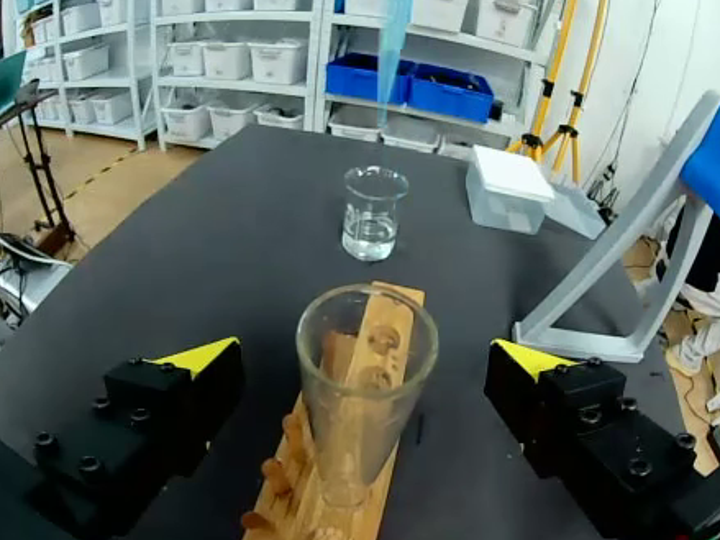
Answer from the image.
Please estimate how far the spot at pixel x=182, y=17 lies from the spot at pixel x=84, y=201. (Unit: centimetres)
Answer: Around 126.1 cm
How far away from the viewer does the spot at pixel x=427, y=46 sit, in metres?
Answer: Around 1.805 m
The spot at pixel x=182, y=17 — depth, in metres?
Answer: Around 1.433 m
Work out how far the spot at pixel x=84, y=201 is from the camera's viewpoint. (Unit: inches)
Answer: Around 62.7 in
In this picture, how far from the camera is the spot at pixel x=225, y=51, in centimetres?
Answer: Around 155.4 cm
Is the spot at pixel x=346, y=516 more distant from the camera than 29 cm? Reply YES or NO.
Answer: NO
